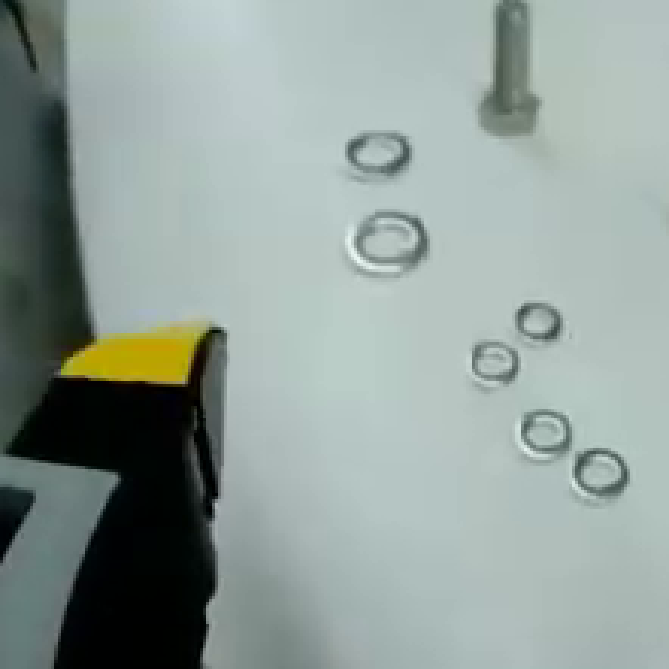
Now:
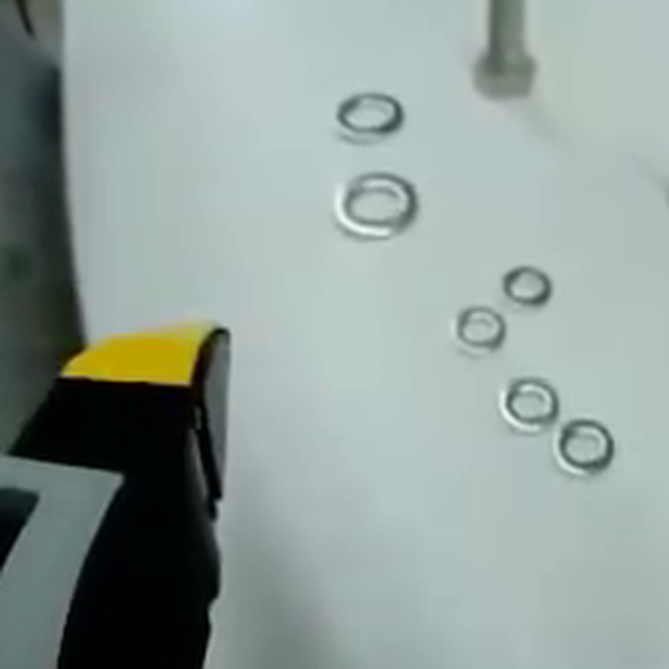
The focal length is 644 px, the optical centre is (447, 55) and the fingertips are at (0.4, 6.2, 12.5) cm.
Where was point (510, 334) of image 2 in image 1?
[522, 368]
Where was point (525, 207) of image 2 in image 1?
[532, 243]
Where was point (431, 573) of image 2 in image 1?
[446, 596]
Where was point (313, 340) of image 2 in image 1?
[325, 374]
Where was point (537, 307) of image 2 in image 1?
[548, 341]
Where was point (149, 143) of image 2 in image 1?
[157, 178]
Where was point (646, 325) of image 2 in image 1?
[655, 357]
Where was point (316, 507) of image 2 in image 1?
[319, 529]
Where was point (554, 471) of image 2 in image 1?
[567, 498]
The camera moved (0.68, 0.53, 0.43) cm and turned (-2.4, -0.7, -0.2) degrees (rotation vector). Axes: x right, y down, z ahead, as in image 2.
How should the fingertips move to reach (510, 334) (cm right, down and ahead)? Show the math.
In image 1: (522, 368)
Lens distortion: too large to triangulate
Depth ≈ 20.3 cm
Right of the camera ≈ 2.1 cm
Down from the camera ≈ 9.4 cm
From the fingertips = (right, down, depth) - fingertips = (2.1, 9.4, 20.3) - (0.4, 6.2, 12.5) = (1.7, 3.2, 7.8) cm
Between the fingers? no
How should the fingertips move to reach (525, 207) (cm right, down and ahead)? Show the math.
In image 1: (532, 243)
Lens distortion: too large to triangulate
Depth ≈ 25.5 cm
Right of the camera ≈ 3.1 cm
Down from the camera ≈ 6.2 cm
From the fingertips = (right, down, depth) - fingertips = (3.1, 6.2, 25.5) - (0.4, 6.2, 12.5) = (2.7, 0.0, 13.0) cm
Between the fingers? no
